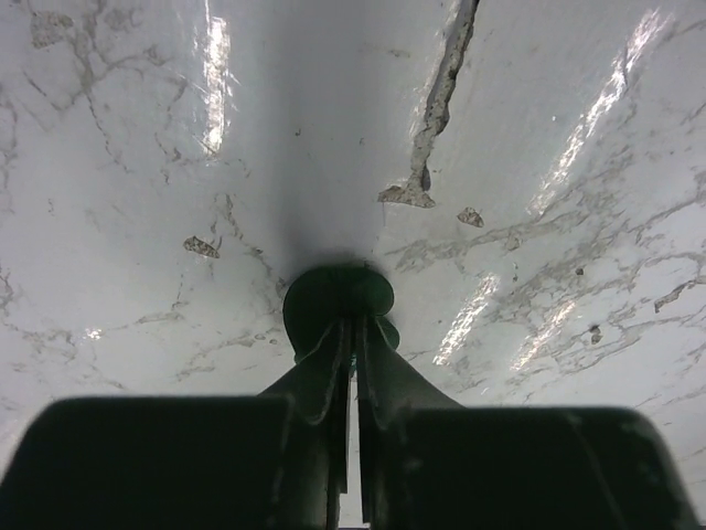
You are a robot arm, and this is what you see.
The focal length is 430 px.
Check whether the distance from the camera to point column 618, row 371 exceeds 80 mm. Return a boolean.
true
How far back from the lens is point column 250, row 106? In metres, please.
0.100 m
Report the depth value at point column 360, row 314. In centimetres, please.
13.9 cm
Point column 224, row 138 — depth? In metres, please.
0.105 m
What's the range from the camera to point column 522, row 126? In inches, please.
4.3 in
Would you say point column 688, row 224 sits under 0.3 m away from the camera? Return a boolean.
true
